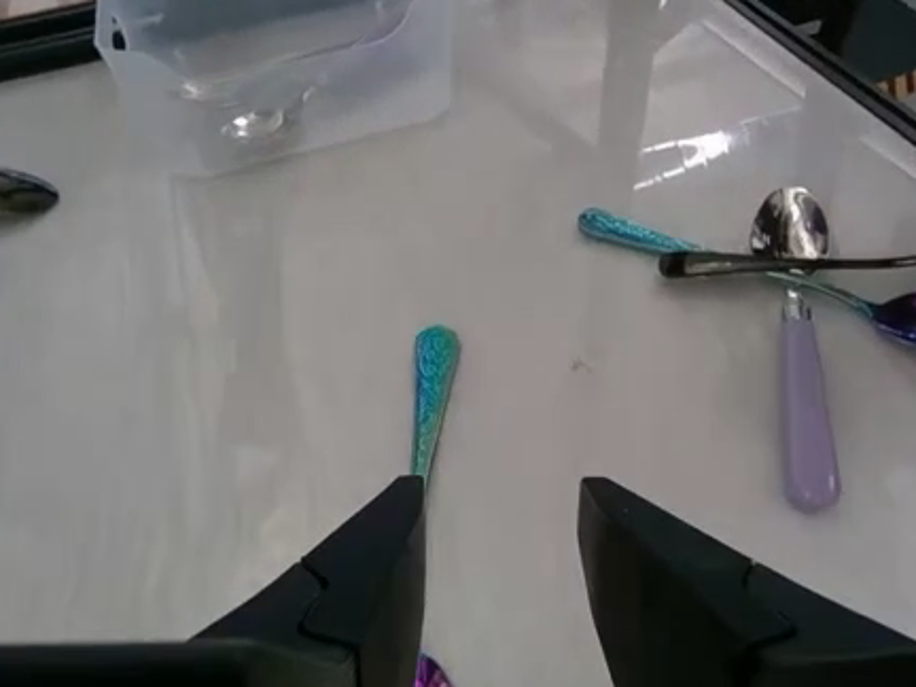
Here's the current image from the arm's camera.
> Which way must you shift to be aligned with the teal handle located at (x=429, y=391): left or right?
left
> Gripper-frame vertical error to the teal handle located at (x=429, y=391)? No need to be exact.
down 5 centimeters
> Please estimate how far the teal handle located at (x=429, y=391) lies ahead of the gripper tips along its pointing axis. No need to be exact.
19 centimeters
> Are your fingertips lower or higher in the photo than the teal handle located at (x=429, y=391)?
lower
